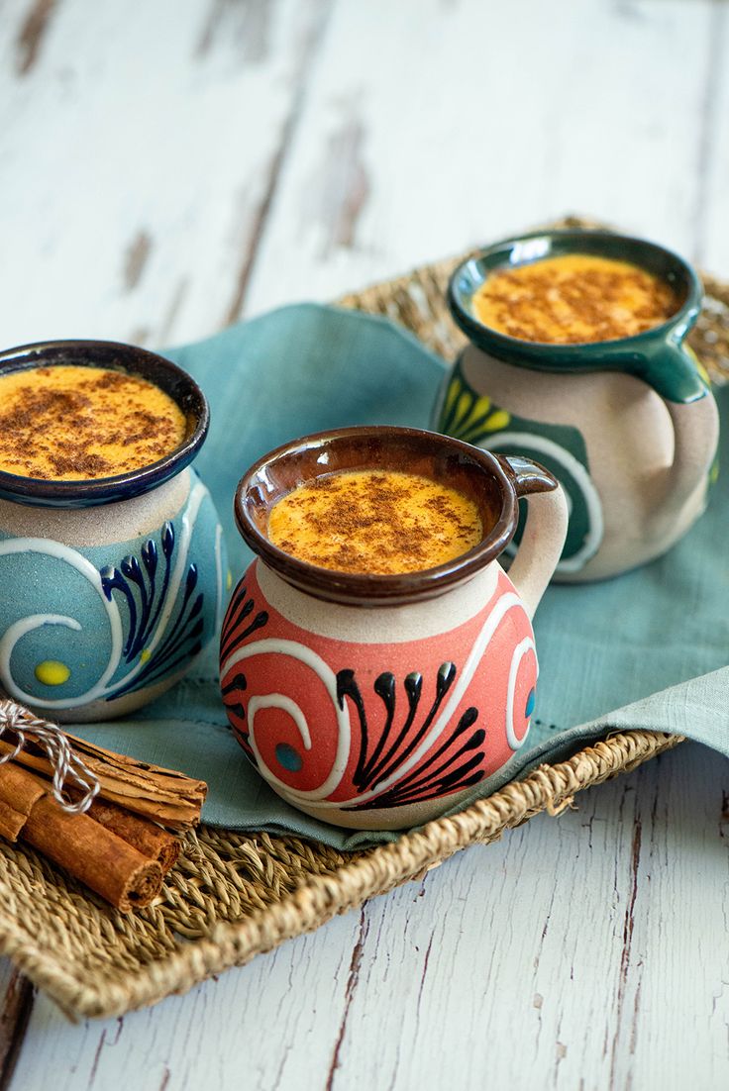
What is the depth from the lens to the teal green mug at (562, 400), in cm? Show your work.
Opposite edges: (577, 229), (577, 582)
True size parallel to the image plane ≈ 11.9 cm
Size in the image = 582 − 229 = 353 px
Focal length ≈ 2320 px
Distance = focal length × true size ÷ size in the image = 2320 × 11.9 ÷ 353 = 78.2 cm
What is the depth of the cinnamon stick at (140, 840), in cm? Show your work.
Opposite edges: (94, 800), (175, 862)
True size parallel to the image plane ≈ 3.0 cm
Size in the image = √((175 − 94)² + (862 − 800)²) = 102 px
Distance = focal length × true size ÷ size in the image = 2320 × 3.0 ÷ 102 = 68.2 cm
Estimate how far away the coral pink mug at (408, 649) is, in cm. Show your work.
Opposite edges: (392, 426), (392, 831)
True size parallel to the image plane ≈ 11.8 cm
Size in the image = 831 − 426 = 405 px
Distance = focal length × true size ÷ size in the image = 2320 × 11.8 ÷ 405 = 67.6 cm
